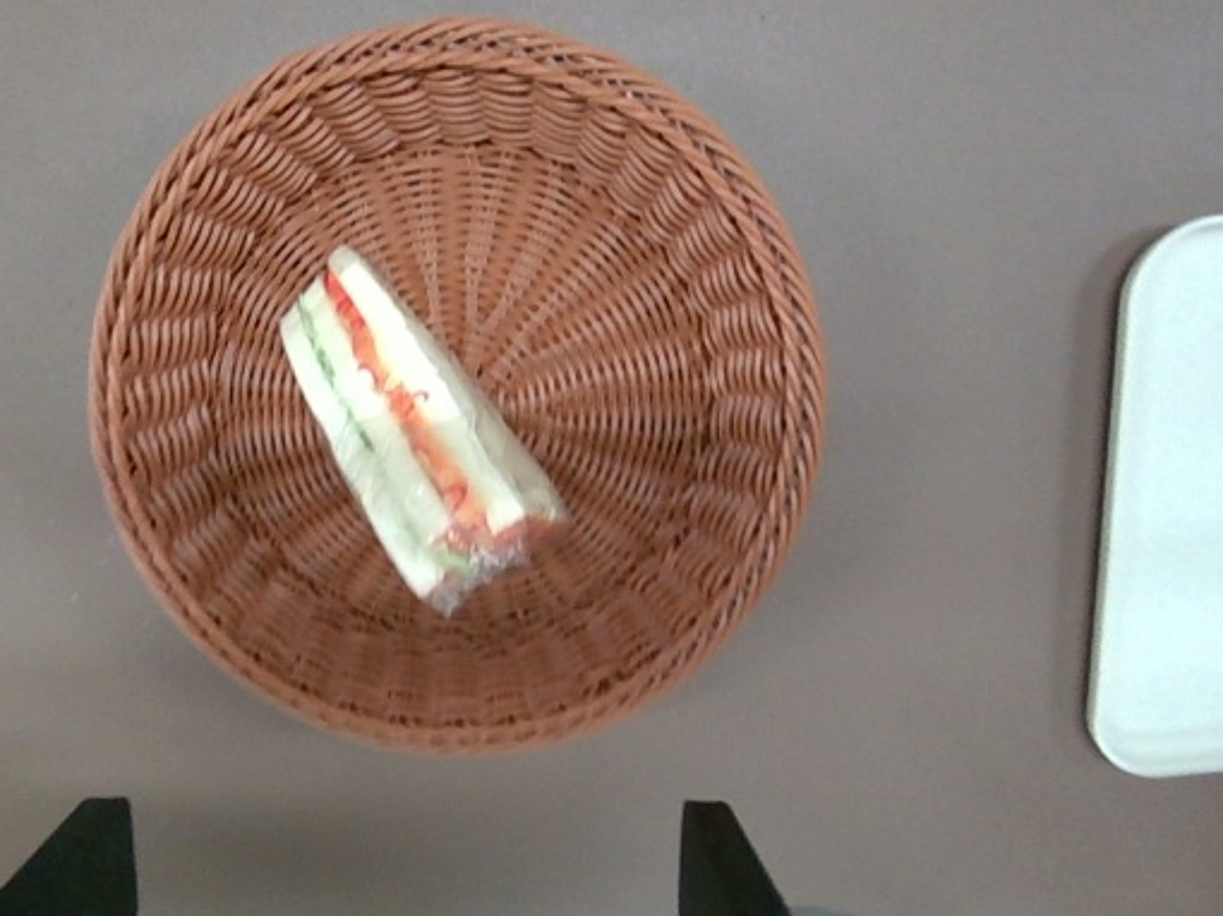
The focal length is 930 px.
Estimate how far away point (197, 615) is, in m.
0.393
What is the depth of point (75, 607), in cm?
45.1
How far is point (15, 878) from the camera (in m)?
0.121
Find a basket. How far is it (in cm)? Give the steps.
Position in the image: (718, 238)
Edge pixels: (198, 127), (713, 643)
Span in the image = √((713 − 198)² + (643 − 127)²) = 729 px
Physical span ≈ 28.6 cm
Distance = focal length × physical span / span in the image = 930 × 28.6 / 729 = 36.5 cm
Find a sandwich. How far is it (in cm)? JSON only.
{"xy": [416, 432], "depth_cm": 32.4}
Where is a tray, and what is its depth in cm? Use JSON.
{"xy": [1171, 528], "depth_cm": 43.4}
